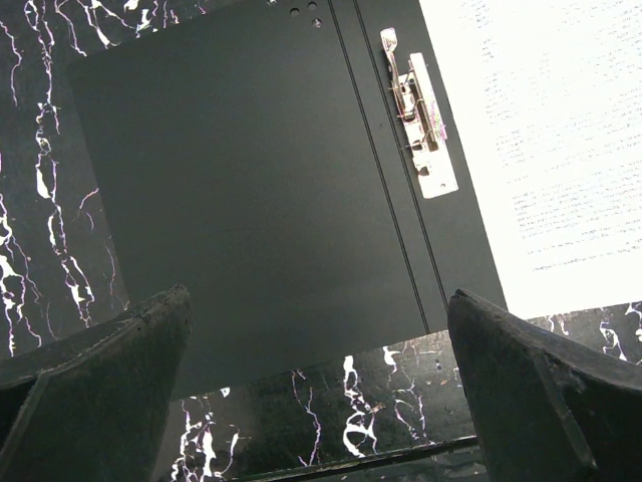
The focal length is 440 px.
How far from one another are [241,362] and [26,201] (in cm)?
23.8

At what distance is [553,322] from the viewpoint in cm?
32.6

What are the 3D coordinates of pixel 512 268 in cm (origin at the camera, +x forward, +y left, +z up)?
(33.4, -14.9, -2.1)

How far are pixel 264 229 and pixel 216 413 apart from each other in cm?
15.9

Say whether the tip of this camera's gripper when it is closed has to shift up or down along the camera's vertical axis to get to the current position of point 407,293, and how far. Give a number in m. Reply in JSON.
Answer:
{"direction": "down", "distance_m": 0.023}

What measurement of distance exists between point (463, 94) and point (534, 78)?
0.054 metres

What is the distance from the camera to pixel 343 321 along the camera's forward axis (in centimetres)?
34.9

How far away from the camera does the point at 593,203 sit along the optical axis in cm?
32.7

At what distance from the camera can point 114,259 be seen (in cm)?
37.3

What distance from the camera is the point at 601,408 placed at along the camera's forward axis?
0.220 ft

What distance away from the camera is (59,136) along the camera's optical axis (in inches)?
14.93

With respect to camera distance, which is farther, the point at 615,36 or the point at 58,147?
the point at 58,147

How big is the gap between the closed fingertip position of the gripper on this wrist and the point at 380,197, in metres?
0.210

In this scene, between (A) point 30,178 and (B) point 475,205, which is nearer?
(B) point 475,205

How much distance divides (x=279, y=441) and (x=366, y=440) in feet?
0.236

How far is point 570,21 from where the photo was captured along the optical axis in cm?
33.0

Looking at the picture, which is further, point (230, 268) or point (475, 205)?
point (230, 268)

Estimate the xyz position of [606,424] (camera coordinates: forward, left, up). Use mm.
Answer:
(66, -44, -28)

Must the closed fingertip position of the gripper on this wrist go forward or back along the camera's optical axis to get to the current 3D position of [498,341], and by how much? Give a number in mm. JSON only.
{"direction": "back", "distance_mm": 42}

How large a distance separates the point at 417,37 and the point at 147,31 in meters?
0.227

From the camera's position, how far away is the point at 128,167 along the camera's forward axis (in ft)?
1.218

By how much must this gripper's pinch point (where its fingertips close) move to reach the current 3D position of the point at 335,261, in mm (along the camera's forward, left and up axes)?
(201, -13, 3)

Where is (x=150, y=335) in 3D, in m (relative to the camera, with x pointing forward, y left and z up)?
(0.117, 0.046, -0.026)

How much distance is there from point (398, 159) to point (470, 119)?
0.208ft

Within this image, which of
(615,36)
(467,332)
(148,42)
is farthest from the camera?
(148,42)

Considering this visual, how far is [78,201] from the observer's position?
37.7 cm

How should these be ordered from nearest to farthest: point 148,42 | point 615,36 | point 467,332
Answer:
point 467,332 < point 615,36 < point 148,42
